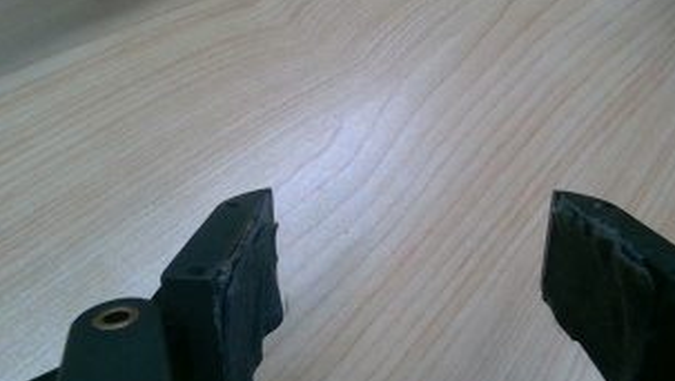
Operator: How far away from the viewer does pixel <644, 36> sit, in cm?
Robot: That's 24.6 centimeters.
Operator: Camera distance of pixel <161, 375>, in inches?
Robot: 2.2 inches from the camera.
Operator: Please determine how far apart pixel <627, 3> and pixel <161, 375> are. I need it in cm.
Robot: That's roughly 29.1 centimeters.
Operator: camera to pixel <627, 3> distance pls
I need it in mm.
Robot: Somewhere near 255 millimeters.
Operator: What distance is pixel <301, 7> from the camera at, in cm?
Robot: I'd estimate 20.4 centimeters.
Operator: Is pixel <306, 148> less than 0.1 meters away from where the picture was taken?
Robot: no
